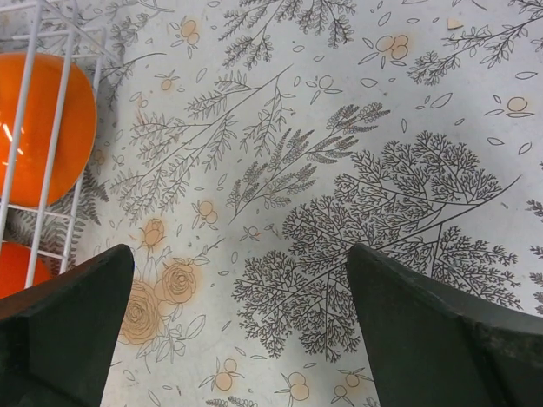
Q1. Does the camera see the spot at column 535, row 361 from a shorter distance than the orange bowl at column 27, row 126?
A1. yes

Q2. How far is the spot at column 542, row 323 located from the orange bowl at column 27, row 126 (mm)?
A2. 255 millimeters

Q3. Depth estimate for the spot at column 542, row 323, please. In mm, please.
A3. 77 millimeters

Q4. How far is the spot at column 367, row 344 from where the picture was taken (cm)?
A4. 12.9 centimeters

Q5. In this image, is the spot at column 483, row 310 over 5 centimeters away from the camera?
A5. yes

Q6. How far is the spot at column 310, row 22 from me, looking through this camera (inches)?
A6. 9.0 inches

